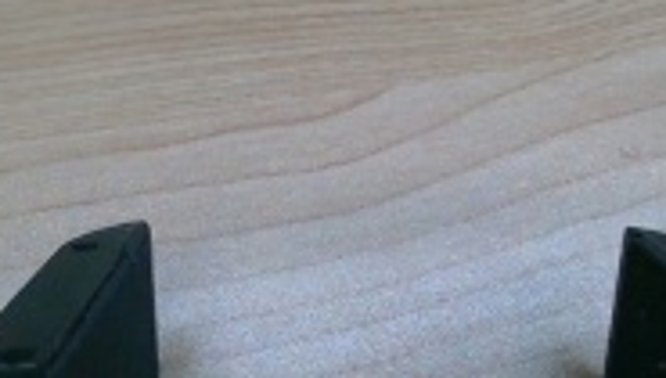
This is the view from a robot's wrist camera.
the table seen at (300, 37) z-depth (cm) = 14.6
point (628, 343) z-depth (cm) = 9.1
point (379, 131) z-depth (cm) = 13.5
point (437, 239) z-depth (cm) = 12.4
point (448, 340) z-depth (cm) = 11.5
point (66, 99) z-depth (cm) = 13.7
